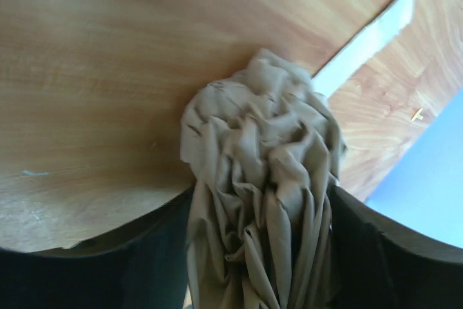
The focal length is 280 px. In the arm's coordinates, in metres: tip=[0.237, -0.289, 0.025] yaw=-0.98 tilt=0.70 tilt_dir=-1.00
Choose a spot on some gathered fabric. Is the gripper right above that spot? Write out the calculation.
Gathered fabric: pixel (263, 147)
Where the gripper would land: (238, 161)
Error right in the image ≈ -0.008 m, after correcting for the viewing angle (in raw pixels, the point is right of the landing spot)
Error up in the image ≈ 0.049 m
Image right, in the arm's axes = (cos(yaw), sin(yaw)) = (cos(-0.98), sin(-0.98)) = (0.557, -0.830)
Image up, in the arm's axes = (-sin(yaw), cos(yaw)) = (0.830, 0.557)
Move = error right · image right + error up · image up = -0.008 · (0.557, -0.830) + 0.049 · (0.830, 0.557) = (0.036, 0.034) m
New position = tip + move = (0.237, -0.289) + (0.036, 0.034) = (0.273, -0.255) m
Distance to move = √(0.036² + 0.034²) = 0.050 m
Lined up (within 0.02 m)? 0.050 ≥ 0.02, so no
